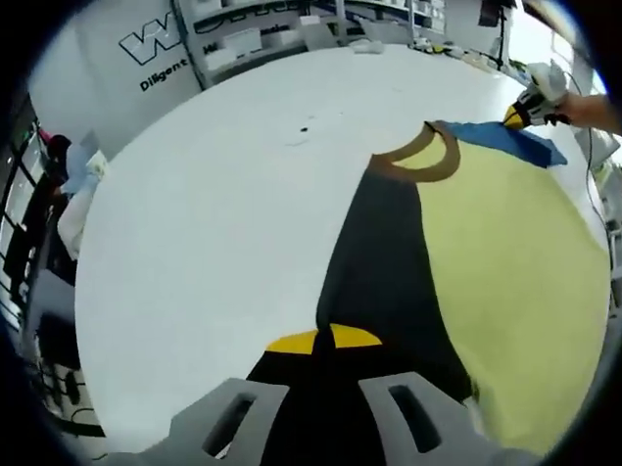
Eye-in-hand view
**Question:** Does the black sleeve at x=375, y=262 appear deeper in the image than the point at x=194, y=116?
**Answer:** No.

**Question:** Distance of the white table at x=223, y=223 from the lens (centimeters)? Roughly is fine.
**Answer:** 18 cm.

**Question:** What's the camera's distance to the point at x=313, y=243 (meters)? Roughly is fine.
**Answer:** 0.16 m.

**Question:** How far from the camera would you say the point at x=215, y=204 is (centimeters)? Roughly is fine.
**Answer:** 20 cm.

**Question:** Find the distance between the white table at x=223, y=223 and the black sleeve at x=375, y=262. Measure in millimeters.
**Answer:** 139 mm.

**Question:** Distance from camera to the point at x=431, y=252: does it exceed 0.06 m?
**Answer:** Yes.

